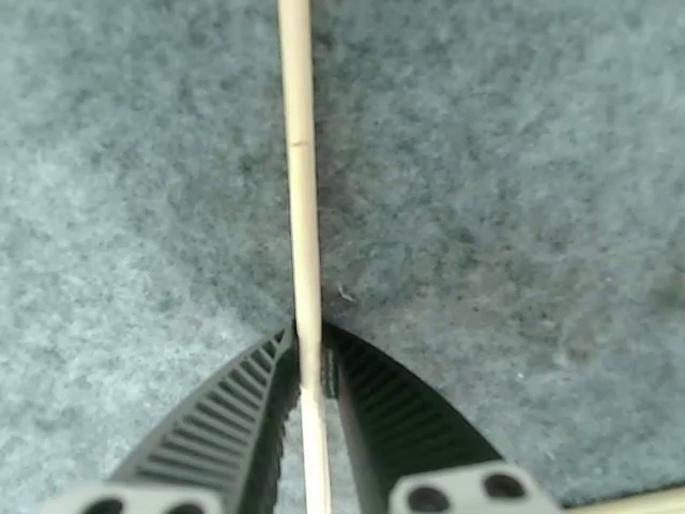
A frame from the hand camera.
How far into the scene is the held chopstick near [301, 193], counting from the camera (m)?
0.105 metres
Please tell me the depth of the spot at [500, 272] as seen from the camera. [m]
0.118 metres
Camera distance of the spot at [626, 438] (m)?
0.140 metres
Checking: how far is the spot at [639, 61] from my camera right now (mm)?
97 millimetres
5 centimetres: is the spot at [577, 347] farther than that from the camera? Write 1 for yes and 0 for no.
1
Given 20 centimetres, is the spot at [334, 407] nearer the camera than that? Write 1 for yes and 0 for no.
1
